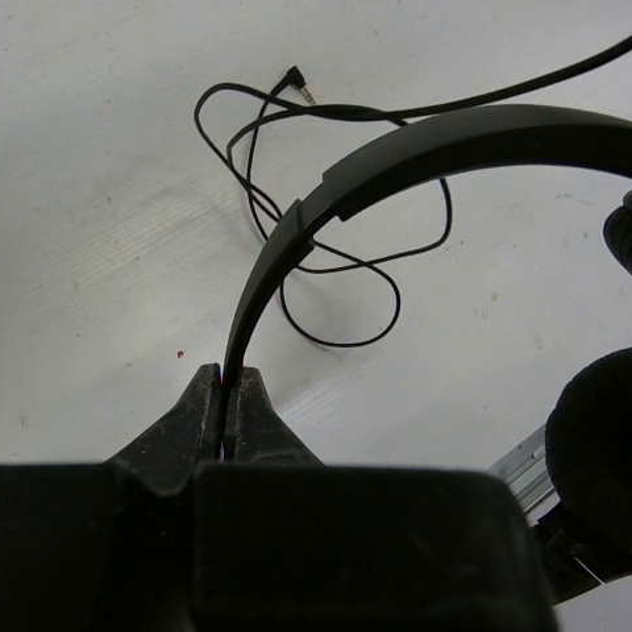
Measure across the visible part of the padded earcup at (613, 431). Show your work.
Physical span: about 6.0 cm
Opposite edges: (613, 353), (613, 543)
Span in pixels = 543 - 353 = 190 px
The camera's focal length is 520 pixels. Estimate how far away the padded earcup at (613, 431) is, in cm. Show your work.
Distance = focal length * physical span / span in pixels = 520 * 6.0 / 190 = 16.4 cm
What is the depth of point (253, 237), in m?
0.332
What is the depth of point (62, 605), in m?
0.032
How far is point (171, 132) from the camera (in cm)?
31.9
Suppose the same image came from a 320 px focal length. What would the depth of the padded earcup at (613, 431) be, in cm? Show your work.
Distance = focal length * physical span / span in pixels = 320 * 6.0 / 190 = 10.1 cm
